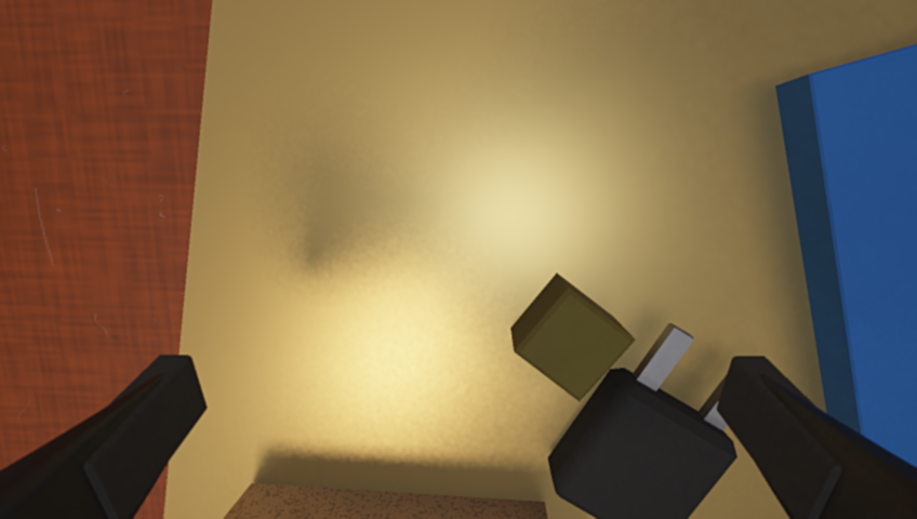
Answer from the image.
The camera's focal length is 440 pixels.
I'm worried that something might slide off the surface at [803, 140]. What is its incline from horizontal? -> roughly 90 deg
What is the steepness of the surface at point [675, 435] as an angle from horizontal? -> roughly 0 deg
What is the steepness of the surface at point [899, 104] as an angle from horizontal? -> roughly 0 deg
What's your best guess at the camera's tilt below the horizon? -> roughly 80 deg
